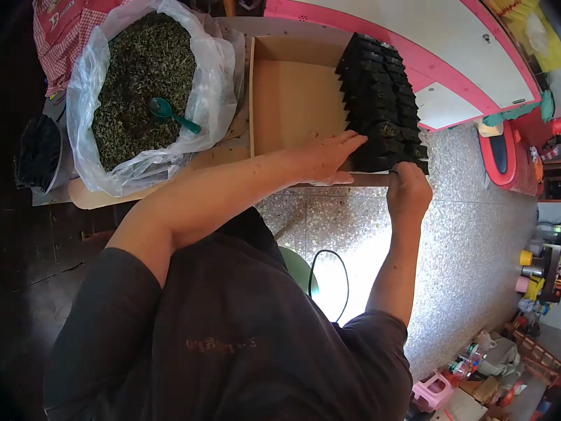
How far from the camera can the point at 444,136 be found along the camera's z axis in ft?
3.860

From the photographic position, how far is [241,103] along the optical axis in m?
0.374

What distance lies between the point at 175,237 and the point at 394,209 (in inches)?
11.87

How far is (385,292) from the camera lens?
311 millimetres

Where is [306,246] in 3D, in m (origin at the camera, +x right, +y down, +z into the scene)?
(0.120, 0.171, 0.995)

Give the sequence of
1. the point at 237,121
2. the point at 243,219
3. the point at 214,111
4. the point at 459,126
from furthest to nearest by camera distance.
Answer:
1. the point at 459,126
2. the point at 243,219
3. the point at 237,121
4. the point at 214,111

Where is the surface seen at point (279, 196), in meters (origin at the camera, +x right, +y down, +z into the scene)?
(-0.006, -0.063, 0.954)

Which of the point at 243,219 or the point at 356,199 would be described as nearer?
the point at 243,219

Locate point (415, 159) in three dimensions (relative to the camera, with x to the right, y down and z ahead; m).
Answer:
(0.241, -0.091, 0.322)

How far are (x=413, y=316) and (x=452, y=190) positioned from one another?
3.136 ft

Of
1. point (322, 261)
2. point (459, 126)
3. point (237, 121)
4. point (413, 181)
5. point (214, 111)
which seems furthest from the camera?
point (459, 126)

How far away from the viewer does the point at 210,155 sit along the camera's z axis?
0.384 metres

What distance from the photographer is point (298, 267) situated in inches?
20.18

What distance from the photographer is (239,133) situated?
1.280 ft

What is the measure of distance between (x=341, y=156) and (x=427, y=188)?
0.146m

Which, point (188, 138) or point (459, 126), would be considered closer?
point (188, 138)

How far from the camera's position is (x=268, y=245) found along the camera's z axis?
0.461 meters

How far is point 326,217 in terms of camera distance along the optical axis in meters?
1.011

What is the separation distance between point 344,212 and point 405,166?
0.764 m

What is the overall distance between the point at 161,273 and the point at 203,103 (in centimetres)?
26.7

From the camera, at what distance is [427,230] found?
1161mm

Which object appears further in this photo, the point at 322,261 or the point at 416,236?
the point at 322,261

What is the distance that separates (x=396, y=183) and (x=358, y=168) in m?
0.132
